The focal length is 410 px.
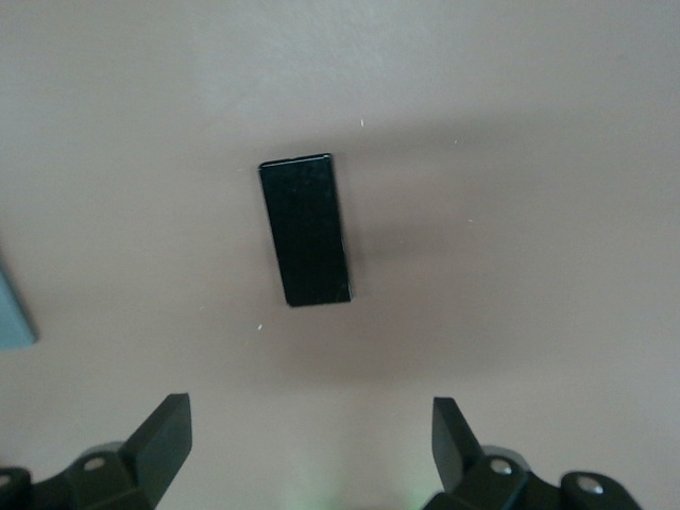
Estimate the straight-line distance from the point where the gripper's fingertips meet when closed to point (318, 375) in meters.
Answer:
0.348

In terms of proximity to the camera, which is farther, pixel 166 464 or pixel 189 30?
pixel 189 30

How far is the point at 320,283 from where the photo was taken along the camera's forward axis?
443mm

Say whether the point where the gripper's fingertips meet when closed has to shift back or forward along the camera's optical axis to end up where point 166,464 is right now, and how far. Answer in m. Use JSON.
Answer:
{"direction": "back", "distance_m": 0.034}

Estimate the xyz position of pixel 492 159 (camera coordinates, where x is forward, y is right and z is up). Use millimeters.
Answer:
(396, 145, 94)

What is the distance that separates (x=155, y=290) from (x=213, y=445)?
9.34 inches

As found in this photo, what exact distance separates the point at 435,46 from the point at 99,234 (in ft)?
1.269

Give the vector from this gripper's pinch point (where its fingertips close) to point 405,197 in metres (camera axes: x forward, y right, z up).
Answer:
(0.249, 0.074, 0.120)

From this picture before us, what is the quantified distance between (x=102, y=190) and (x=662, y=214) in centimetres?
57.0

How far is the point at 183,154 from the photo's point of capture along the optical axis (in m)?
0.404

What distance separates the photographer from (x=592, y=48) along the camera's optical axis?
357 mm

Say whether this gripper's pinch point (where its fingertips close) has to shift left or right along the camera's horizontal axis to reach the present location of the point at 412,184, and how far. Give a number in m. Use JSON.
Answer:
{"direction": "right", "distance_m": 0.080}

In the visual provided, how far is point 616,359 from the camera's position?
0.478 m

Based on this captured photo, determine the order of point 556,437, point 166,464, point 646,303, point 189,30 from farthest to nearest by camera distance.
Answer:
point 556,437, point 646,303, point 189,30, point 166,464

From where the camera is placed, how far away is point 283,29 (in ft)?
1.178

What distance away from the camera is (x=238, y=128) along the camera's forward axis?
1.288ft

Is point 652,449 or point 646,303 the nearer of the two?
point 646,303

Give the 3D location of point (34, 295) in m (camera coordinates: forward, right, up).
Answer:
(0.470, -0.356, -0.045)

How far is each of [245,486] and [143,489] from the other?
536 millimetres

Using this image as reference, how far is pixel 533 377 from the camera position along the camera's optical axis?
1.612ft

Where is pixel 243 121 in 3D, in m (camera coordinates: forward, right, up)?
(0.390, -0.094, 0.129)

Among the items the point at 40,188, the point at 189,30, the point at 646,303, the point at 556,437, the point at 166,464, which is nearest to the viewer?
the point at 166,464

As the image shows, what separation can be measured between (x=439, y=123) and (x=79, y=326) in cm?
46.5

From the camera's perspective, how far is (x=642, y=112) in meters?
0.375

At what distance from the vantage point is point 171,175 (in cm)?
41.2

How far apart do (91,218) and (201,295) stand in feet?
0.457

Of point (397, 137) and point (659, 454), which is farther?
point (659, 454)
